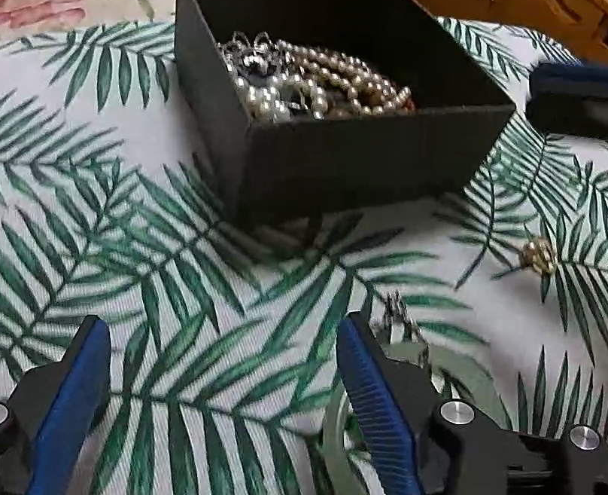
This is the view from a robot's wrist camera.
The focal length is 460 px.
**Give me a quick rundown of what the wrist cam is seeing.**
An open black box with pearl-like bead strands and other jewellery sits on a white fabric with green palm-leaf print. A pale green ring-shaped piece is near the gripper's right finger, and a small gold-coloured item lies off to the right. The gripper's blue-padded fingers show at the bottom of the frame.

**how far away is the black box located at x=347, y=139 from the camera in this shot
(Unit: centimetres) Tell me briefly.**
In camera coordinates, the black box located at x=347, y=139 has a depth of 16.0 centimeters.

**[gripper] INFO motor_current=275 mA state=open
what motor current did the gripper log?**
The log shows a motor current of 275 mA.

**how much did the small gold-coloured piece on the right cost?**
Can't tell the price from a photo.

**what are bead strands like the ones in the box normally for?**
They're normally worn as jewellery, such as necklaces or bracelets.

